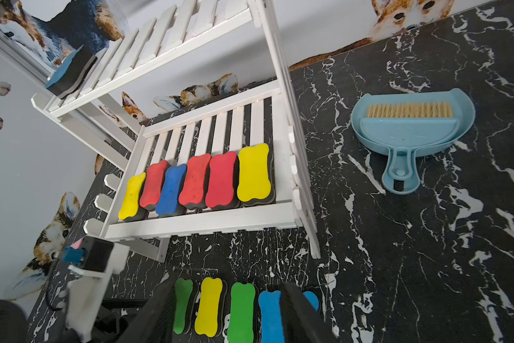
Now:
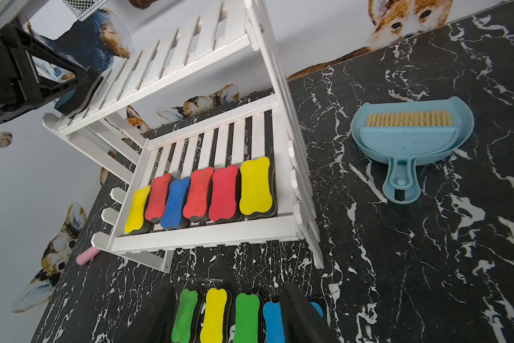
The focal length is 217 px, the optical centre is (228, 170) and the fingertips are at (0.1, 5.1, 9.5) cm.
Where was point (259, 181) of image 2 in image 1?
[258, 168]
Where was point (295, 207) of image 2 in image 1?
[295, 193]
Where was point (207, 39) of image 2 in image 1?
[206, 14]
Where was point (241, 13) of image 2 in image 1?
out of view
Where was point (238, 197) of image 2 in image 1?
[236, 184]
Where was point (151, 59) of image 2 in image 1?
[148, 38]
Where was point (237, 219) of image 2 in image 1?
[234, 206]
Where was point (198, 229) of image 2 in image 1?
[195, 216]
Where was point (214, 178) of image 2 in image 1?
[211, 165]
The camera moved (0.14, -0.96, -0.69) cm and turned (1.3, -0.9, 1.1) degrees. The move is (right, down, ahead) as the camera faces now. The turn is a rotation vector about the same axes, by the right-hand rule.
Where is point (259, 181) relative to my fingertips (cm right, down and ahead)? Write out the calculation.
Match in image 1: (258, 168)
Lens distortion: small
Corrected for the turn = (258, 168) rotated by (-1.3, 0.9, -1.1) degrees = (261, 172)
Shift in y = 172 - 181 = -9 px, too small to triangulate
Estimated depth ~ 25.2 cm
Right of the camera = (x - centre x) * depth / focal length = (259 - 228) * 25.2 / 217 = 3.6 cm
Down from the camera = (y - centre y) * depth / focal length = (181 - 170) * 25.2 / 217 = 1.3 cm
From the fingertips = (right, down, depth) - fingertips = (3.6, 1.3, 25.2) - (0.1, 5.1, 9.5) = (3.5, -3.8, 15.7) cm
Would the fingertips close on that exact spot? no
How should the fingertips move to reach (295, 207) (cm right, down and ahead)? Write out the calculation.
Match in image 1: (295, 193)
Lens distortion: small, but non-square pixels can throw off triangulation
Estimated depth ~ 19.4 cm
Right of the camera ~ 6.1 cm
Down from the camera ~ 3.1 cm
From the fingertips = (right, down, depth) - fingertips = (6.1, 3.1, 19.4) - (0.1, 5.1, 9.5) = (6.0, -2.0, 9.9) cm
Would the fingertips close on that exact spot? no
